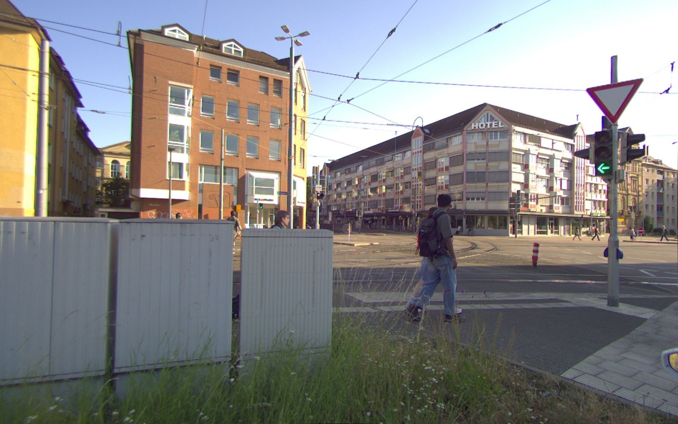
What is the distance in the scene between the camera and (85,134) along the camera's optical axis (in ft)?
155

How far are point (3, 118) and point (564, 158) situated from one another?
73157 millimetres

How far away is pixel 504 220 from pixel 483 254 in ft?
140

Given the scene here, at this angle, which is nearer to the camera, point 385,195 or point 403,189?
point 403,189

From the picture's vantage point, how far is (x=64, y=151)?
122 feet

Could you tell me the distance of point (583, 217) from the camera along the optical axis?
6892 centimetres

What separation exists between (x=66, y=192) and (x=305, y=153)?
26.8m

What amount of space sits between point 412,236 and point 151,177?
30.7 metres

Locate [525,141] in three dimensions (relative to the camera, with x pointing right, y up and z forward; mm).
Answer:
(29253, 11152, 55378)

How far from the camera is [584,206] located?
2540 inches

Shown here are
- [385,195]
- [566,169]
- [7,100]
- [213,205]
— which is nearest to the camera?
[7,100]

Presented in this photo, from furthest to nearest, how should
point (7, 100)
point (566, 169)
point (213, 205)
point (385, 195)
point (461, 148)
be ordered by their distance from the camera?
point (385, 195)
point (566, 169)
point (461, 148)
point (213, 205)
point (7, 100)

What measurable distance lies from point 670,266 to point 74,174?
55849 millimetres

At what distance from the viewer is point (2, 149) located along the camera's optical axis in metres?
24.9

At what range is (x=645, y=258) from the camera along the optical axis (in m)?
15.4

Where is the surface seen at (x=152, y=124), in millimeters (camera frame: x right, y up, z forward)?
(-16342, 7498, 30030)

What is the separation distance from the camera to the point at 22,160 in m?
25.5

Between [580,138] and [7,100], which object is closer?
[7,100]

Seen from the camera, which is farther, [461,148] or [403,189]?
[403,189]

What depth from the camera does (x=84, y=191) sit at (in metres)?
50.1

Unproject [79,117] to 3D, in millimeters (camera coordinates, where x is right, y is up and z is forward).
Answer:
(-36232, 12864, 48004)

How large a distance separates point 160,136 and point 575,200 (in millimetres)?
66077

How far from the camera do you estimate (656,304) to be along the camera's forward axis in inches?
254
